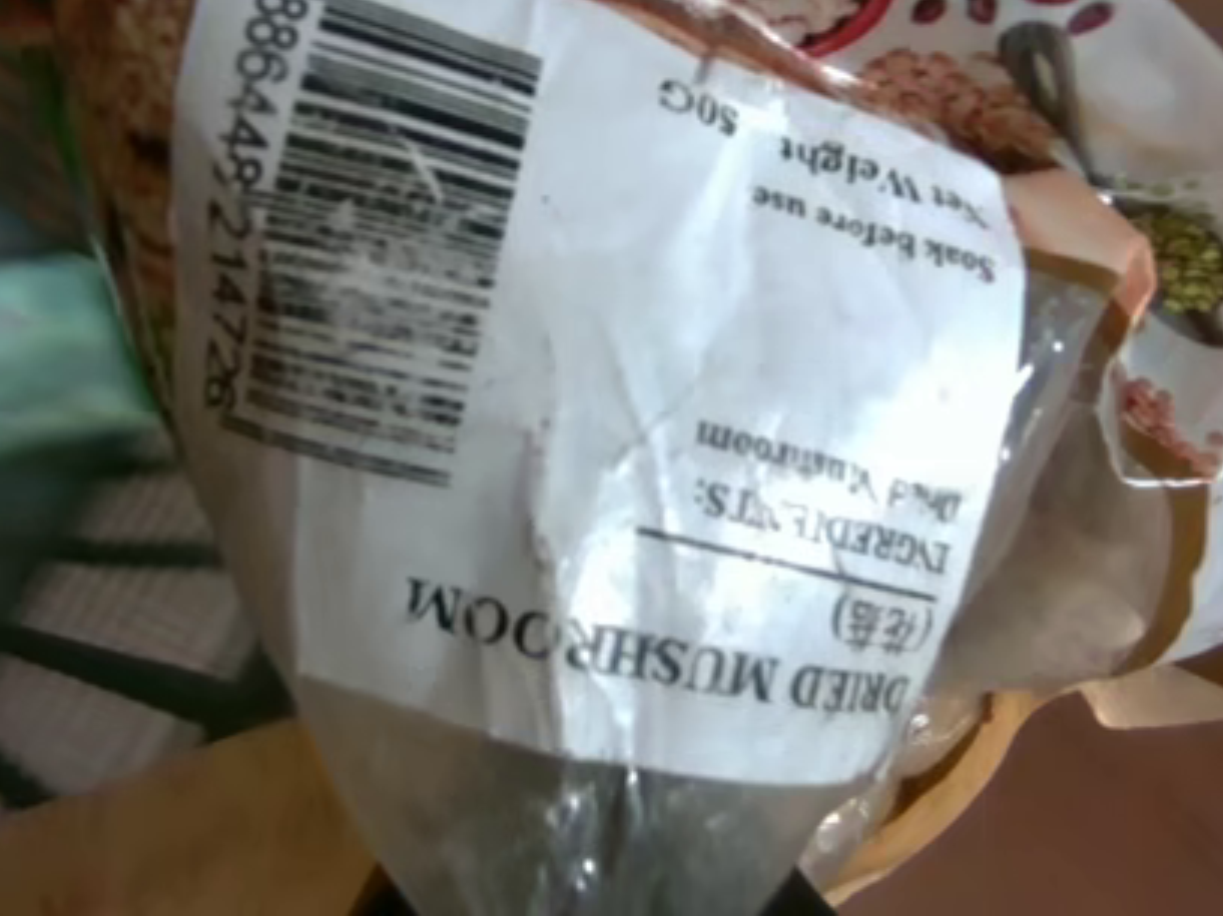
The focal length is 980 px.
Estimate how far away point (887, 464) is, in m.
0.07
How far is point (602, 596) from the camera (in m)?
0.07
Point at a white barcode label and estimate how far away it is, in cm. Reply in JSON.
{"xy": [602, 295], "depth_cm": 6.6}
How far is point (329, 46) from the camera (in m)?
0.06
